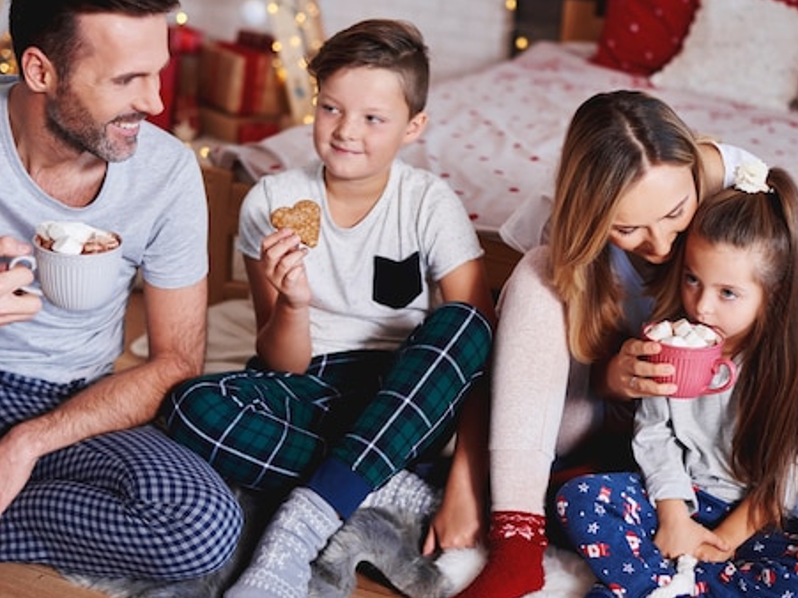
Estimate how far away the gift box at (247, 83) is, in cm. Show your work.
Opposite edges: (198, 88), (283, 88)
Actual span ≈ 32.0 cm
Span in the image = 283 − 198 = 85 px
Focal length ≈ 1180 px
Distance = focal length × actual span / span in the image = 1180 × 32.0 / 85 = 444.2 cm
